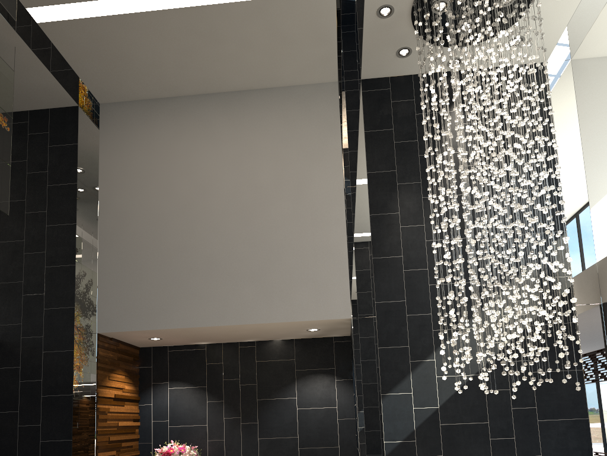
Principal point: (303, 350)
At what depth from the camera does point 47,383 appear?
6.43 meters

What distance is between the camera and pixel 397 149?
21.2ft

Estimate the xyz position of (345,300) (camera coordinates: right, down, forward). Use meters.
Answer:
(0.51, -0.61, 6.25)

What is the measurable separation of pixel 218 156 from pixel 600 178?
475 cm

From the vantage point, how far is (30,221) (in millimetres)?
6743

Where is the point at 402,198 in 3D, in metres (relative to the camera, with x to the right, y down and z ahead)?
(1.23, -1.90, 6.37)

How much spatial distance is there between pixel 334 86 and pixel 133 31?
8.17 feet

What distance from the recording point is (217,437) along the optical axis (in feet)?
24.5

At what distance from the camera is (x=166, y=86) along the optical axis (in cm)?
662

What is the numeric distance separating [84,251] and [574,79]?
6569mm

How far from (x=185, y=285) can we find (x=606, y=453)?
534 centimetres

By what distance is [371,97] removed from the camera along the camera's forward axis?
21.6 ft

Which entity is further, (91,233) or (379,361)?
(91,233)

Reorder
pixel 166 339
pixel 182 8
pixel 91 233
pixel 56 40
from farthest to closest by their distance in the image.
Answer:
pixel 166 339
pixel 91 233
pixel 56 40
pixel 182 8

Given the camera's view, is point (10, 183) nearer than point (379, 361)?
No

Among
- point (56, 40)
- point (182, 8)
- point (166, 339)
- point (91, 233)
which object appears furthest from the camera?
point (166, 339)

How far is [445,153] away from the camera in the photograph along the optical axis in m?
5.07

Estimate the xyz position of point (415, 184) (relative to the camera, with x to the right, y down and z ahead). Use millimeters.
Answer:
(1402, -2069, 6380)

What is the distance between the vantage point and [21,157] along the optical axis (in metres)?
6.88

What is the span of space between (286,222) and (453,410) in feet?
10.1

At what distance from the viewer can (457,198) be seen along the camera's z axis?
20.7ft

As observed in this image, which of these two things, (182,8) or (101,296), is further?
(101,296)

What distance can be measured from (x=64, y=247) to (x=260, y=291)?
2656 mm
